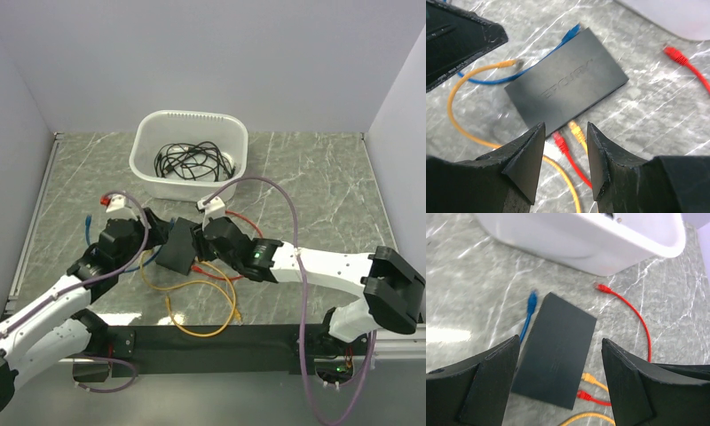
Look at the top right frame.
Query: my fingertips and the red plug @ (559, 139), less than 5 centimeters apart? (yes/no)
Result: No
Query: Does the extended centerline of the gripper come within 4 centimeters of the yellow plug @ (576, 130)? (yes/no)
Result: No
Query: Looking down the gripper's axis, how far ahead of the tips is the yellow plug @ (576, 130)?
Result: 5.2 centimeters
